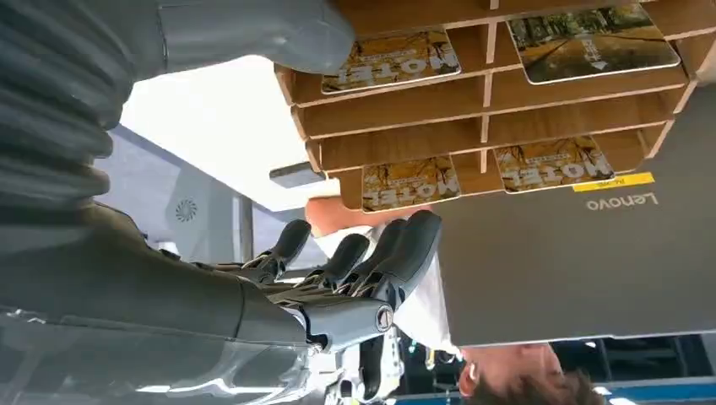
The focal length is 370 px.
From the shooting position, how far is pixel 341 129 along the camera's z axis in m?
0.192

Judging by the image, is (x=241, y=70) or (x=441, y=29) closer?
(x=441, y=29)

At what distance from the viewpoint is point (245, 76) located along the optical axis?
321 mm

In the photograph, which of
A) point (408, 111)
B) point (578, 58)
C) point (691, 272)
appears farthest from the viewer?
point (691, 272)

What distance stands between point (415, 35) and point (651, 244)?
286mm

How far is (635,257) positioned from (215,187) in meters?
1.428

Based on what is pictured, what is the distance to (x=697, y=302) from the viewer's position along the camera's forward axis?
10.85 inches

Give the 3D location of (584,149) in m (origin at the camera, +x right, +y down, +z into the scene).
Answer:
(0.120, -0.029, 0.192)

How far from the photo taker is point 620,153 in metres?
0.213

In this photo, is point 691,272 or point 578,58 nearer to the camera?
point 578,58

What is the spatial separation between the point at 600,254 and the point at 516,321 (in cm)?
9.3

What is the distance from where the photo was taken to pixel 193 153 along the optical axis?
44.0cm

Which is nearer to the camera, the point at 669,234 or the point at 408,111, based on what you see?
the point at 408,111

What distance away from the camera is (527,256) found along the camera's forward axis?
0.317m

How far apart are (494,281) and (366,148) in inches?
7.00

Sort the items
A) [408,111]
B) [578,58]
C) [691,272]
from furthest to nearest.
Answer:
[691,272], [408,111], [578,58]

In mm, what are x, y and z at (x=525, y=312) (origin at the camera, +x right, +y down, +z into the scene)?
(136, 88, 296)

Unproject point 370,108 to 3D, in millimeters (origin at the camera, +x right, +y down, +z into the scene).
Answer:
(6, -51, 193)

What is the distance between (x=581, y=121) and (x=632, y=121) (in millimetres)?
25

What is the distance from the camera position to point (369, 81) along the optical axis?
134 millimetres

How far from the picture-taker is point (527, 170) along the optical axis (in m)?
0.191

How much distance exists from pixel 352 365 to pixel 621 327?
1720mm

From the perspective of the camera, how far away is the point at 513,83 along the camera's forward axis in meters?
0.185
